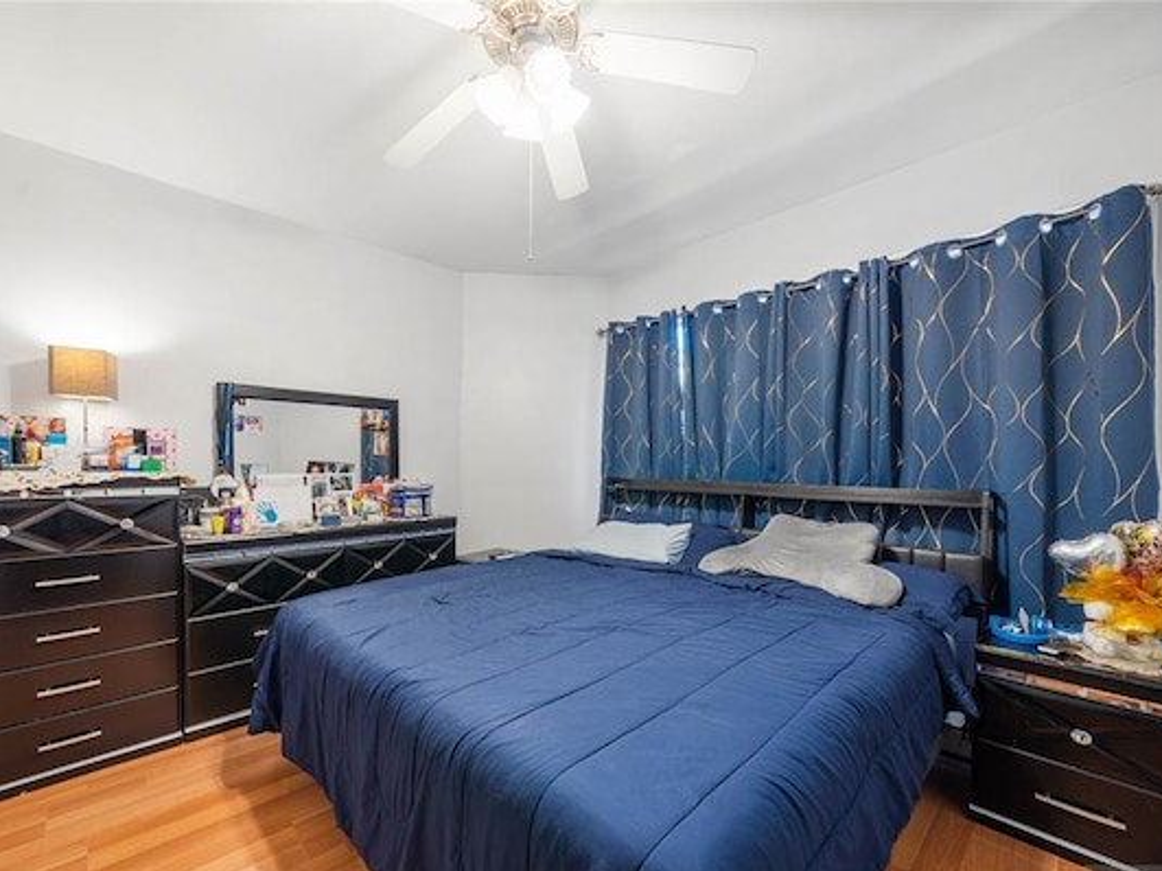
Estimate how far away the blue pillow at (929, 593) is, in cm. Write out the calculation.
Edge pixels: (881, 565), (968, 584)
Physical size ≈ 33.5 cm
Size in the image = √((968 − 881)² + (584 − 565)²) = 89 px
Focal length ≈ 540 px
Distance = focal length × physical size ÷ size in the image = 540 × 33.5 ÷ 89 = 203.3 cm
